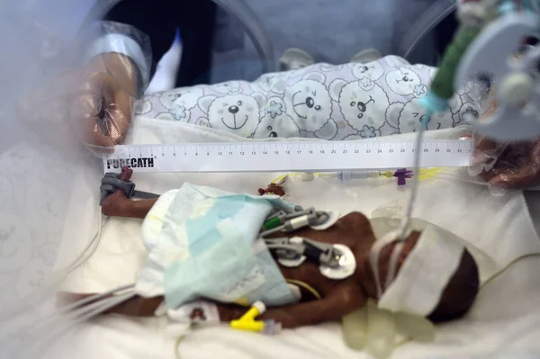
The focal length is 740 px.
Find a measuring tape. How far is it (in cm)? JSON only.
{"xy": [287, 156], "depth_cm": 70.0}
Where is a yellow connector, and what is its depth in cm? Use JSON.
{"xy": [250, 318], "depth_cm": 56.6}
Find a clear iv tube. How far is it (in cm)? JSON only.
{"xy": [414, 183], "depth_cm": 53.5}
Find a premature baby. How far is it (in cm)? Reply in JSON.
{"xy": [308, 273], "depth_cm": 58.2}
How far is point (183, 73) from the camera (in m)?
0.910
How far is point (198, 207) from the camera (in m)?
0.624
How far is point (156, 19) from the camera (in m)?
0.861
